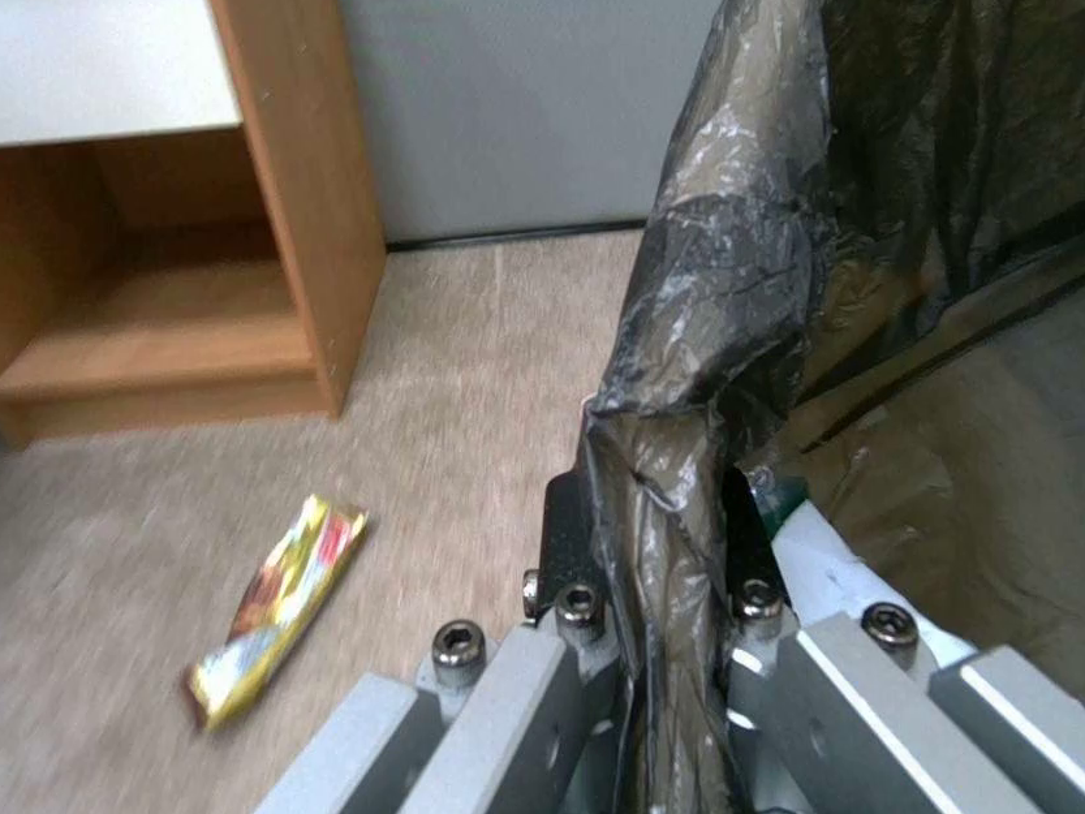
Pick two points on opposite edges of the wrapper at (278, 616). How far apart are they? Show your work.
True size: about 5.4 cm
Edges: (245, 593), (300, 632)
Size in the image = sqrt((300 - 245)^2 + (632 - 593)^2) = 67 px
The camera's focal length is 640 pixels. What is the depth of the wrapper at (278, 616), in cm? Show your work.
Distance from the camera = focal length * true size / size in the image = 640 * 5.4 / 67 = 51.6 cm
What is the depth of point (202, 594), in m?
0.536
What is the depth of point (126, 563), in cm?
55.6
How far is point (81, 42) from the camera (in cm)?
48.1
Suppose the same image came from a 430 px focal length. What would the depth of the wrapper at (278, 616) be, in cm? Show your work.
Distance from the camera = focal length * true size / size in the image = 430 * 5.4 / 67 = 34.7 cm
